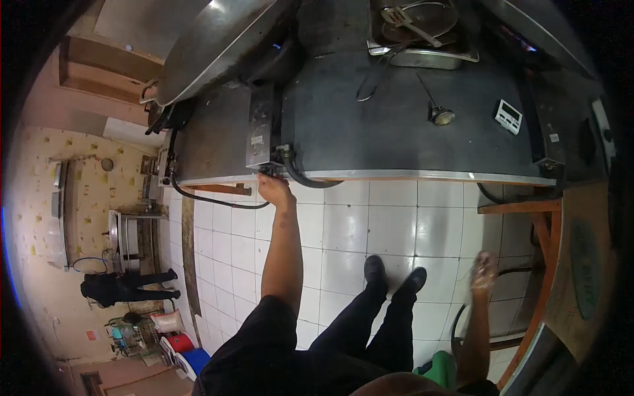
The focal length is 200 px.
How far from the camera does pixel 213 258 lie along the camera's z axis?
184.2cm

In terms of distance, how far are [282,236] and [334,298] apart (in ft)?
3.44

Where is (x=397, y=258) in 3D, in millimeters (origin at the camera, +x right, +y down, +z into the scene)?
(498, 338, 1125)

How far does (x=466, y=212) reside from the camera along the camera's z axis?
36.99 inches

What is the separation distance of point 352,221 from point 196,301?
2239 millimetres

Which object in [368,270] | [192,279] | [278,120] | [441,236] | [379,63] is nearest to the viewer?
[379,63]

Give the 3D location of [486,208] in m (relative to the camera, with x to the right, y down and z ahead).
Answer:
(0.924, 0.034, 0.797)

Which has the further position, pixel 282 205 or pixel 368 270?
pixel 368 270

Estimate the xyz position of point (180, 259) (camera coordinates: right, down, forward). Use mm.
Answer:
(-1797, 763, 2188)

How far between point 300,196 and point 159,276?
301.4 centimetres

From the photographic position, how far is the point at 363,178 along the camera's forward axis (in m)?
0.48

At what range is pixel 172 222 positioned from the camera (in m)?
2.25

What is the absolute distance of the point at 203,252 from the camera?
1.91 meters

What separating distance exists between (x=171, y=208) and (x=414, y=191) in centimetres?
284.1

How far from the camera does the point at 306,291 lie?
135.1cm

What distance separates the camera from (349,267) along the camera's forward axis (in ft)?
4.06

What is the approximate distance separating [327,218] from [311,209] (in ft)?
0.41

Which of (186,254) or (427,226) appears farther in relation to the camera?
(186,254)

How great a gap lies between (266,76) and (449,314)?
1.50 meters

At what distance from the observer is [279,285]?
377mm

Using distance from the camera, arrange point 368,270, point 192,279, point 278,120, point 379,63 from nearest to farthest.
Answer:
point 379,63 < point 278,120 < point 368,270 < point 192,279

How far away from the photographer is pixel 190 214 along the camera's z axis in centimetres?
207.9

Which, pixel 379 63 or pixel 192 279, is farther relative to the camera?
pixel 192 279
